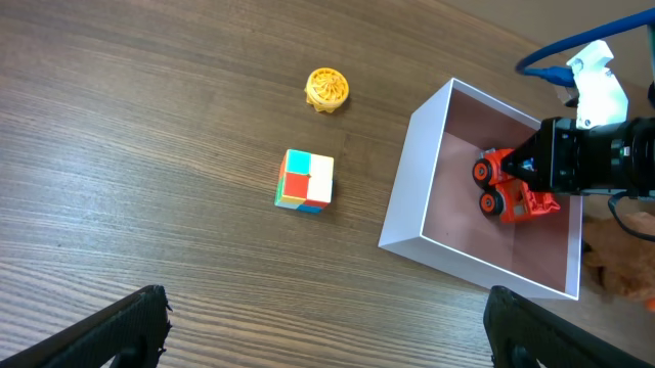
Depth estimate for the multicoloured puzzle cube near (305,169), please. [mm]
334
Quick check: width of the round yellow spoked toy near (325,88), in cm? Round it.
5
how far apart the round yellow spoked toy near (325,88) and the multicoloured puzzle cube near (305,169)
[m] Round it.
0.12
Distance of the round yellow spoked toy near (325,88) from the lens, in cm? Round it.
40
